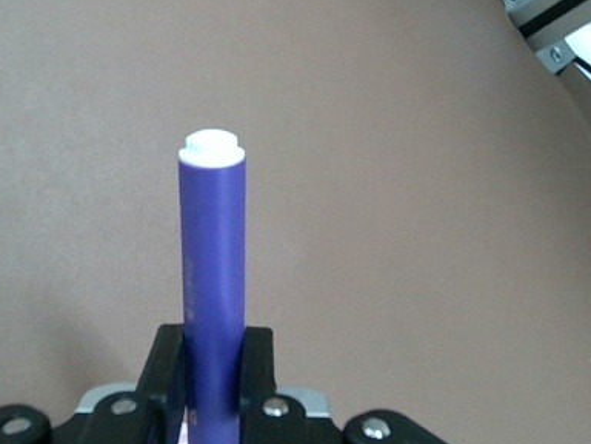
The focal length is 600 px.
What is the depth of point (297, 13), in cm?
39.3
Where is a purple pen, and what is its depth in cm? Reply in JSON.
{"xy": [210, 161], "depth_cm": 13.2}
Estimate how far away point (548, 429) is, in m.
0.350
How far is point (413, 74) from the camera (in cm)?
40.3
